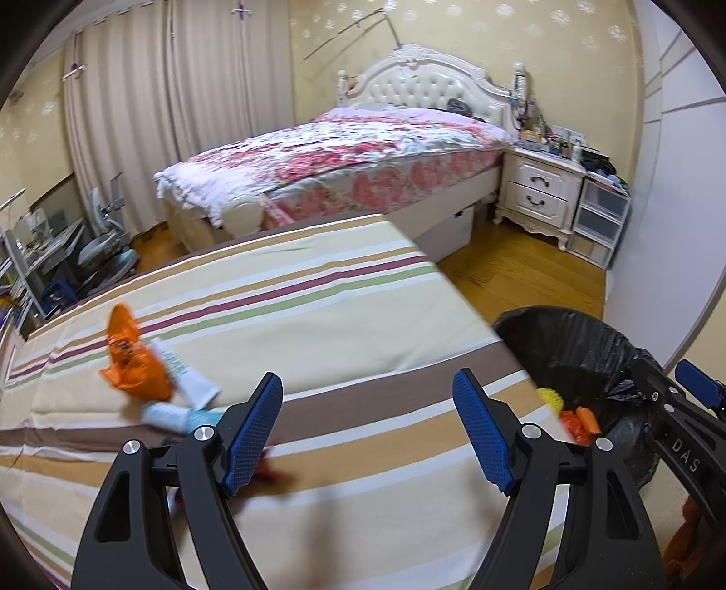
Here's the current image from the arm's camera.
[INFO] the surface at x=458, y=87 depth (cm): 155.4
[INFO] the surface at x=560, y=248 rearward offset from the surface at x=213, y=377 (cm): 125.5
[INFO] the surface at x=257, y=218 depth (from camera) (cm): 53.0
